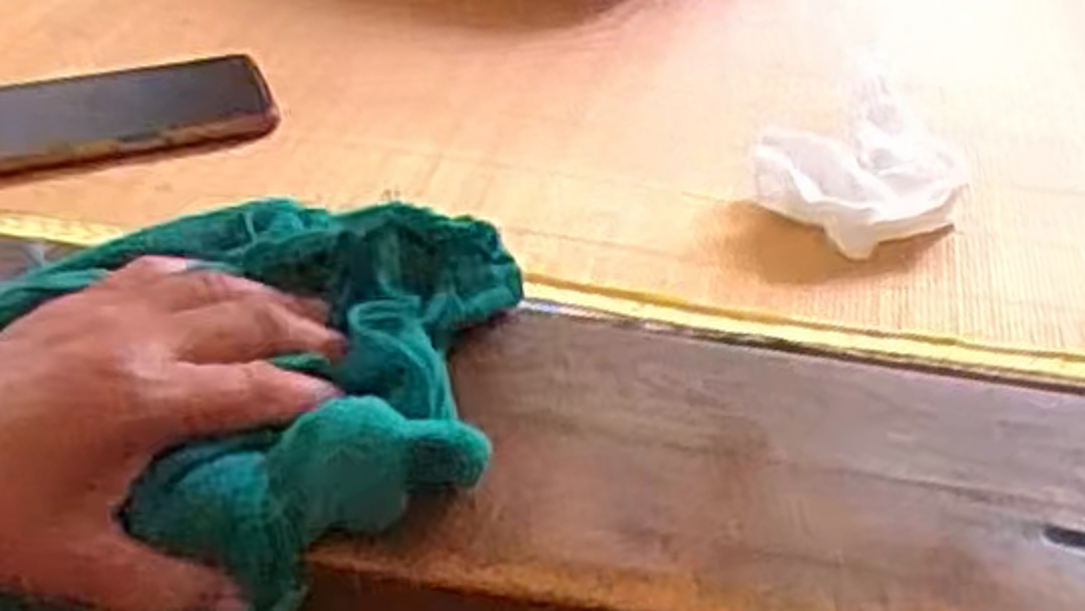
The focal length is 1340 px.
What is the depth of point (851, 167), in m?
0.594
